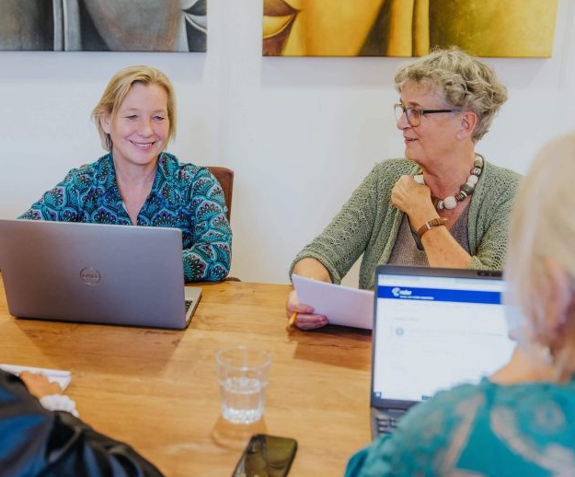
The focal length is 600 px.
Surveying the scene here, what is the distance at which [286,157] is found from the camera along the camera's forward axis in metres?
2.51

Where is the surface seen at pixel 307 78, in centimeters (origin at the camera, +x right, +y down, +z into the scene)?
(8, -64, 242)

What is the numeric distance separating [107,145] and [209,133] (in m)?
0.61

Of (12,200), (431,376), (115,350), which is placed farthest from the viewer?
(12,200)

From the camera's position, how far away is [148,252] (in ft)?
3.88

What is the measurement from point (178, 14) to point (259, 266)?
1.09 metres

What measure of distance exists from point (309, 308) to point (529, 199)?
774 mm

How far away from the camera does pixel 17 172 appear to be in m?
2.68

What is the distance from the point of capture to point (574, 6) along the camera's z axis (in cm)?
224

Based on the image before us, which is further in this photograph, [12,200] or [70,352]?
[12,200]

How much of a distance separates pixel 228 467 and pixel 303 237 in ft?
5.95

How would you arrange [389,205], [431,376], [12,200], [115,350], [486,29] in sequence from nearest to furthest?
1. [431,376]
2. [115,350]
3. [389,205]
4. [486,29]
5. [12,200]

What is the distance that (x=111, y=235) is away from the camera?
1.19 meters

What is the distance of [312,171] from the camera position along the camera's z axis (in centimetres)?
252

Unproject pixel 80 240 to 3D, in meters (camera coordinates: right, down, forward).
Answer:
(-0.42, 0.00, 1.20)

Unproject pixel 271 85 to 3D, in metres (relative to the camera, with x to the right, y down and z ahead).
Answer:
(-0.06, -0.62, 2.45)

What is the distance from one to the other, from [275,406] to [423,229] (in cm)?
80

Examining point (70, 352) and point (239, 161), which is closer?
point (70, 352)

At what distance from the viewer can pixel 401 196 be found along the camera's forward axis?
5.58 feet

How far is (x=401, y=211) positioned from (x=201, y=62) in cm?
117

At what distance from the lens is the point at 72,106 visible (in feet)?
8.46

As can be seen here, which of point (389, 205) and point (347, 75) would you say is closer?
point (389, 205)

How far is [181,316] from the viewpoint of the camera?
1.27 m
